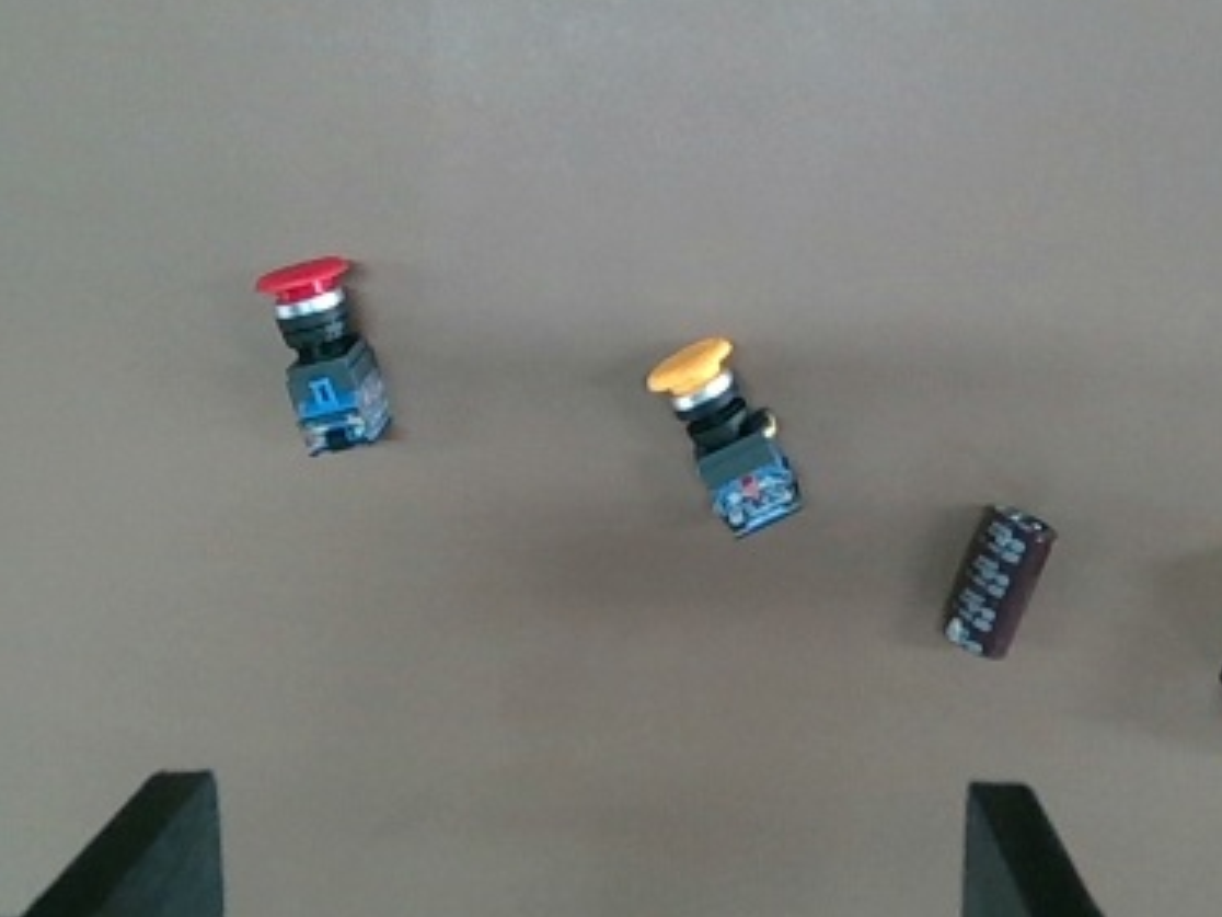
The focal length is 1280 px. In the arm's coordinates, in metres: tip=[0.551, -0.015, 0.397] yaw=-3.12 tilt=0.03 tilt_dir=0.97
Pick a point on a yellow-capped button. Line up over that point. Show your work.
Yellow-capped button: at (691, 369)
Where the gripper would land: (670, 366)
Offset right in the picture ~ 0.009 m
Offset up in the picture ~ 0.000 m
Picture right, in the arm's axes = (cos(yaw), sin(yaw)) = (cos(-3.12), sin(-3.12)) = (-1.000, -0.022)
Picture up, in the arm's axes = (-sin(yaw), cos(yaw)) = (0.022, -1.000)
Move = offset right * picture right + offset up * picture up = 0.009 * (-1.000, -0.022) + 0.000 * (0.022, -1.000) = (-0.009, 0.000) m
Target = tip + move = (0.551, -0.015) + (-0.009, 0.000) = (0.542, -0.015) m
Distance to move = sqrt((-0.009)**2 + 0.000**2) = 0.009 m
Lined up before moving (within 0.02 m)? 0.009 < 0.02, so yes
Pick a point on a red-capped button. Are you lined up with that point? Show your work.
Red-capped button: at (320, 277)
Where the gripper would land: (670, 366)
Offset right in the picture ~ -0.143 m
Offset up in the picture ~ 0.040 m
Picture right, in the arm's axes = (cos(yaw), sin(yaw)) = (cos(-3.12), sin(-3.12)) = (-1.000, -0.022)
Picture up, in the arm's axes = (-sin(yaw), cos(yaw)) = (0.022, -1.000)
Move = offset right * picture right + offset up * picture up = -0.143 * (-1.000, -0.022) + 0.040 * (0.022, -1.000) = (0.144, -0.037) m
Target = tip + move = (0.551, -0.015) + (0.144, -0.037) = (0.695, -0.052) m
Distance to move = sqrt(0.144**2 + (-0.037)**2) = 0.149 m
Lined up (within 0.02 m)? 0.149 >= 0.02, so no
